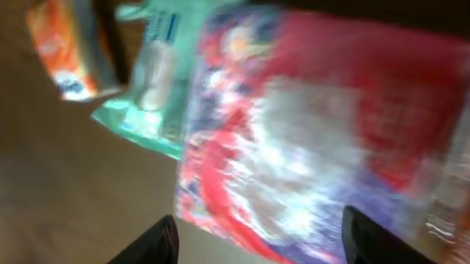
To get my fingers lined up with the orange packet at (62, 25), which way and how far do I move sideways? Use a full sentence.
Centering the tool tip on the orange packet calls for a sideways translation of 129 mm to the left.
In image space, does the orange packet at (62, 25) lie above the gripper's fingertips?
Yes.
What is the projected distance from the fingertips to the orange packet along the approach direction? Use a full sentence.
The axial distance from the jaws to the orange packet is 122 mm.
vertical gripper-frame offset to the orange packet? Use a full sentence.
The gripper-frame vertical offset from the gripper line to the orange packet comes out to 65 mm up.
